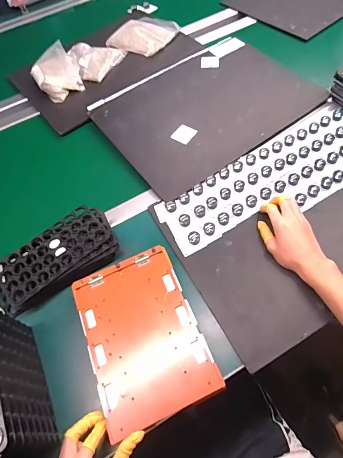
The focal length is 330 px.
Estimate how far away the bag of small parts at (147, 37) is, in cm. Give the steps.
Edges: (105, 44), (179, 27)
Real span ~ 22.7 cm
Span in the image = sqrt((179 - 105)**2 + (44 - 27)**2) = 76 px
Depth = focal length * real span / span in the image = 330 * 22.7 / 76 = 98.6 cm
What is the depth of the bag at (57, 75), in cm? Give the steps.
Edges: (48, 48), (82, 91)
Real span ~ 15.3 cm
Span in the image = sqrt((82 - 48)**2 + (91 - 48)**2) = 55 px
Depth = focal length * real span / span in the image = 330 * 15.3 / 55 = 91.8 cm
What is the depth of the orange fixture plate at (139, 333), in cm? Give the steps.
Edges: (105, 267), (170, 416)
Real span ~ 25.2 cm
Span in the image = sqrt((170 - 105)**2 + (416 - 267)**2) = 163 px
Depth = focal length * real span / span in the image = 330 * 25.2 / 163 = 51.0 cm
